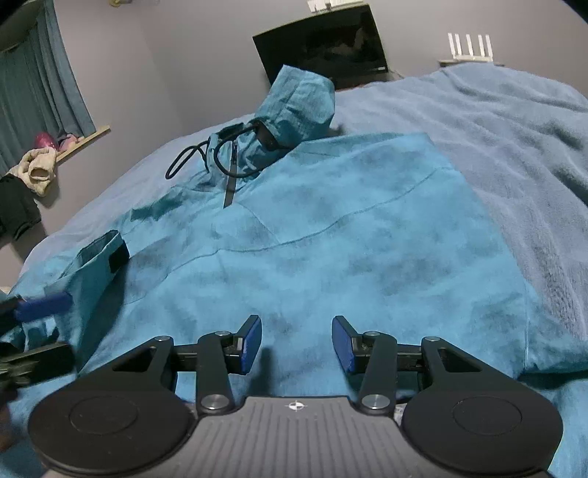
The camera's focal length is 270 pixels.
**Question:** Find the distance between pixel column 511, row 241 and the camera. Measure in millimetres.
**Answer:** 166 millimetres.

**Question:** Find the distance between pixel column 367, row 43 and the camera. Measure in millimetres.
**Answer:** 1202 millimetres.

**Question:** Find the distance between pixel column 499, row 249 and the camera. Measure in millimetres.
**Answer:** 152 millimetres.

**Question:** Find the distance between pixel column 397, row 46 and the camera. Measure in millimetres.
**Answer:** 1256 millimetres.

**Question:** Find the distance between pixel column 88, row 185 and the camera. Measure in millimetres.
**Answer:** 1525 millimetres.

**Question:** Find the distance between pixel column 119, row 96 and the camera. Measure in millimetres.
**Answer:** 1616 millimetres.

